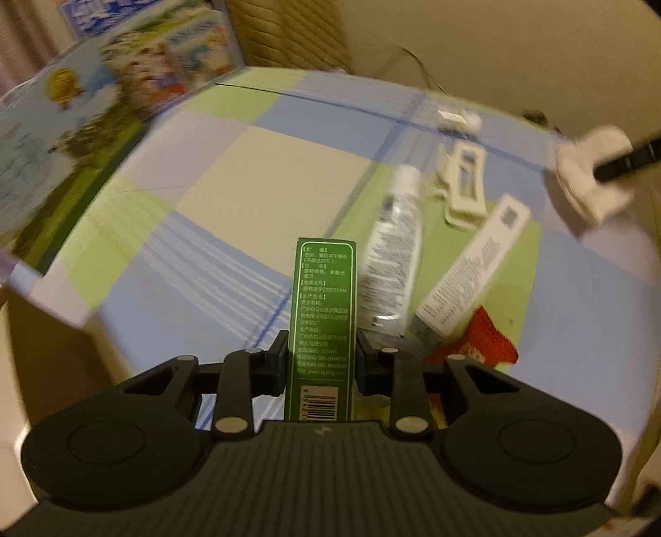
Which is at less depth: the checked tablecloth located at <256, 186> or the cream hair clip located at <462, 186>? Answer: the cream hair clip
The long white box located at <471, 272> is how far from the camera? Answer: 172 millimeters
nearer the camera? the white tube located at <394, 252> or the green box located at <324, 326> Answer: the green box
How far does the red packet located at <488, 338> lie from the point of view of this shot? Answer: 164 millimeters
